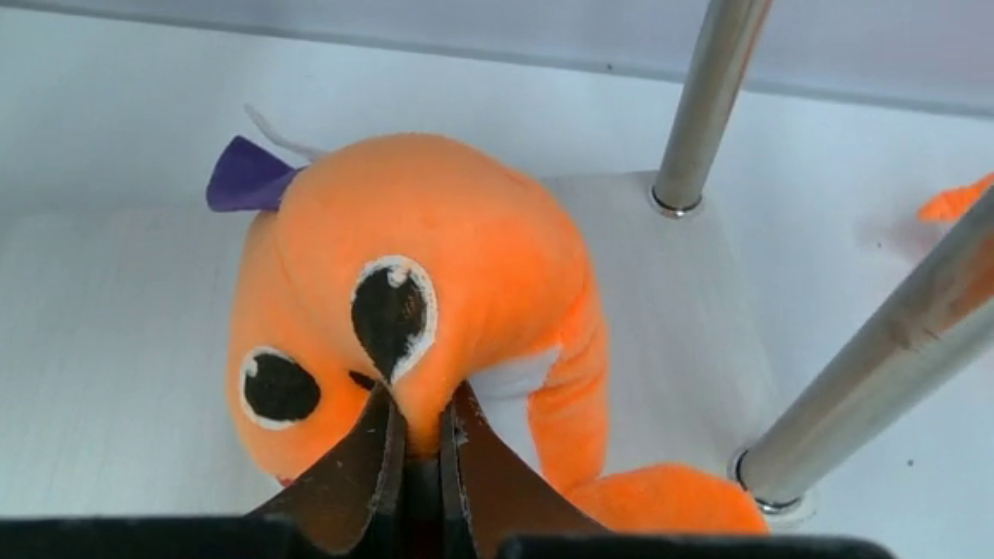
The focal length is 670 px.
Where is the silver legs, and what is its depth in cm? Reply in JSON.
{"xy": [732, 47], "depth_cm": 27.0}
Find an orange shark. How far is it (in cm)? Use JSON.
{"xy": [419, 306], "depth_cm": 11.9}
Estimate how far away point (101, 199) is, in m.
0.471
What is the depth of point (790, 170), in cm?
47.0
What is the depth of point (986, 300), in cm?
15.2
